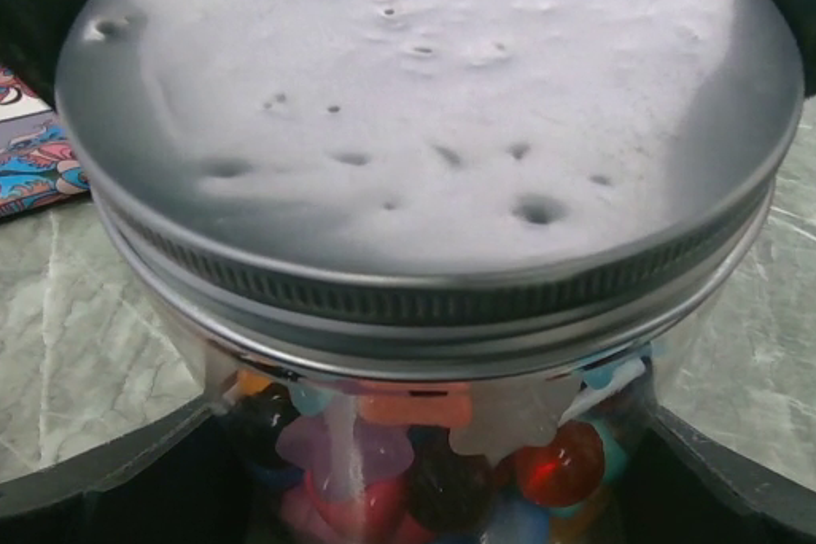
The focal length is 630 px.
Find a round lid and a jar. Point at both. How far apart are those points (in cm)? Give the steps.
Round lid: at (403, 132), depth ~ 5.8 cm
Jar: at (431, 193), depth ~ 5.3 cm
Gap across the image ~ 0.7 cm
Depth gap = 5.8 - 5.3 = 0.5 cm
Total distance = sqrt(gap across the image**2 + depth gap**2) = sqrt(0.7**2 + 0.5**2) = 0.9 cm
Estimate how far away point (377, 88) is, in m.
0.06
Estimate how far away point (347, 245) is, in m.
0.05
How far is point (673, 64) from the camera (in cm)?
6.6
